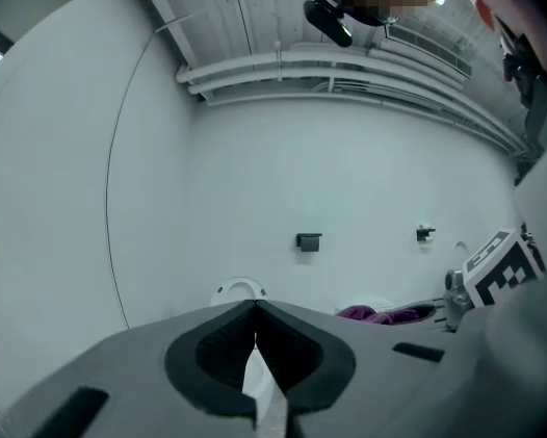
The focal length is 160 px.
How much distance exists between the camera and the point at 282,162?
1340 mm

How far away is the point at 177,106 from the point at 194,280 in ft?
5.385

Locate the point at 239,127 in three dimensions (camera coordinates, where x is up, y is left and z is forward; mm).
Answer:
(924, 320, 1425)

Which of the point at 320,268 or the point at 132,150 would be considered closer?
the point at 132,150

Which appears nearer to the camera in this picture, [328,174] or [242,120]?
[328,174]

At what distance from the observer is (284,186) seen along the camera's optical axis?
51.45 inches

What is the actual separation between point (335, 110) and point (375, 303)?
1737 mm

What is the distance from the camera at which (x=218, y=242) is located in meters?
1.265

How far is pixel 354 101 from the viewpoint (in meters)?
1.446

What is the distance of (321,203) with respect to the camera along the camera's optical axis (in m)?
1.276

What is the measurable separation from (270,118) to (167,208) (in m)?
1.294

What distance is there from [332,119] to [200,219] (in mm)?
1603

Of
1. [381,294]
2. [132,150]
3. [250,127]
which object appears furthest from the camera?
[250,127]

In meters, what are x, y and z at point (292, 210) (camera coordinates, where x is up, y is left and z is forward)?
(0.068, -0.156, 1.275)

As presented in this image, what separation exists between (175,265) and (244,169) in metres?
1.058

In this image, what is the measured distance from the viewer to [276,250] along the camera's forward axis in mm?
1238

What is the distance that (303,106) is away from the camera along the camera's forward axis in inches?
56.69

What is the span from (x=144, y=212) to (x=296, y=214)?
1133mm

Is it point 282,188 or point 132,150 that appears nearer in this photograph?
point 132,150

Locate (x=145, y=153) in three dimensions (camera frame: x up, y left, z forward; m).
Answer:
(0.464, 0.869, 0.826)

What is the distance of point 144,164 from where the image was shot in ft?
2.713

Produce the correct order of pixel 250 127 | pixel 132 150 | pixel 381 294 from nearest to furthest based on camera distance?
pixel 132 150
pixel 381 294
pixel 250 127

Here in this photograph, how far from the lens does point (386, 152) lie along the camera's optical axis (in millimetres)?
1324
